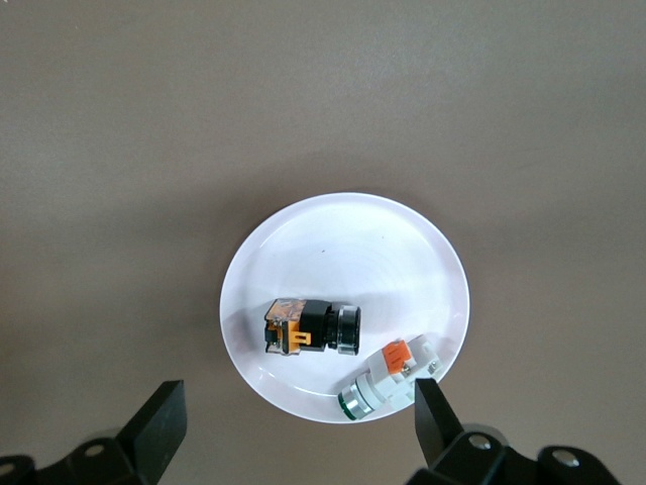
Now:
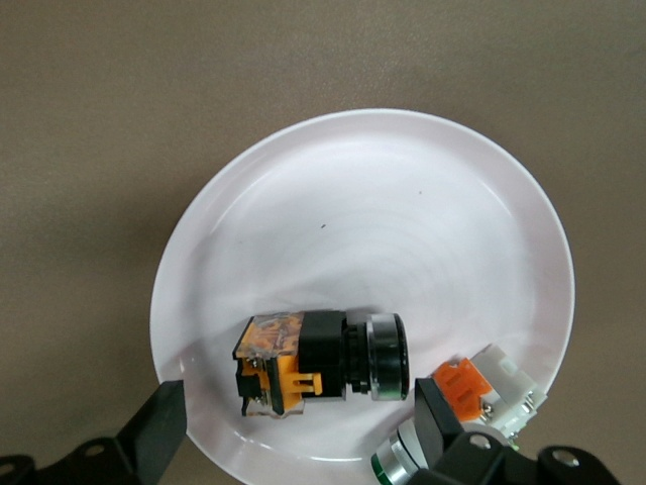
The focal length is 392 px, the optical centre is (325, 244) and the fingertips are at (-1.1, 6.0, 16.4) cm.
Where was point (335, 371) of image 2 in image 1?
[318, 333]
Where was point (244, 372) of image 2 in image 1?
[269, 328]
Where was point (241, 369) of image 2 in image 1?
[268, 326]
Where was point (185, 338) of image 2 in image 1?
[235, 307]
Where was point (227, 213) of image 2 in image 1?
[269, 239]
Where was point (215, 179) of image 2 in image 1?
[264, 222]
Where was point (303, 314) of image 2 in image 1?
[306, 301]
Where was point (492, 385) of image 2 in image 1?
[412, 356]
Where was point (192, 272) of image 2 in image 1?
[244, 270]
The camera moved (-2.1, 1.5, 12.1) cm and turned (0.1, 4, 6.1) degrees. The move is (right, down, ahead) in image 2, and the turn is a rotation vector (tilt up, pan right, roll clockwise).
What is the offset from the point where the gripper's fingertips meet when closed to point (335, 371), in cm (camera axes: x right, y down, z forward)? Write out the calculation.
In image 1: (318, 333)
Lens distortion: small
Without the rotation = (318, 333) rotated by (-0.1, -4, -6.1) degrees = (300, 336)
Disparity in x = 300 - 335 = -35 px
Pixels from centre = 300 - 325 = -25 px
Depth = (focal length · move right - pixels from centre · move ahead) / disparity = (392 · (-2.1) - (-25) · 12.1) / (-35) = (-823.2 - (-302.5)) / (-35) = -520.7 / (-35) = 14.9 cm
Right of the camera = (x - centre x) · depth / focal length = (335 - 325) · 14.9 / 392 = 0.4 cm
Down from the camera = (y - centre y) · depth / focal length = (371 - 244) · 14.9 / 392 = 4.8 cm
Offset = (right, down, depth) - fingertips = (0.4, 4.8, 14.9) - (-1.1, 6.0, 16.4) = (1.5, -1.2, -1.5) cm
Would the fingertips close on that exact spot? maybe
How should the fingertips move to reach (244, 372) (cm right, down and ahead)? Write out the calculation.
In image 1: (269, 328)
Lens distortion: small
Without the rotation = (269, 328) rotated by (-0.1, -4, -6.1) degrees = (250, 337)
Disparity in y = 337 - 372 = -35 px
Pixels from centre = 337 - 244 = 93 px
Depth = (focal length · move down - pixels from centre · move ahead) / disparity = (392 · 1.5 - 93 · 12.1) / (-35) = (588 - 1125.3) / (-35) = -537.3 / (-35) = 15.4 cm
Right of the camera = (x - centre x) · depth / focal length = (244 - 325) · 15.4 / 392 = -3.2 cm
Down from the camera = (y - centre y) · depth / focal length = (372 - 244) · 15.4 / 392 = 5.0 cm
Offset = (right, down, depth) - fingertips = (-3.2, 5.0, 15.4) - (-1.1, 6.0, 16.4) = (-2.1, -1.0, -1.0) cm
Would the fingertips close on that exact spot? maybe
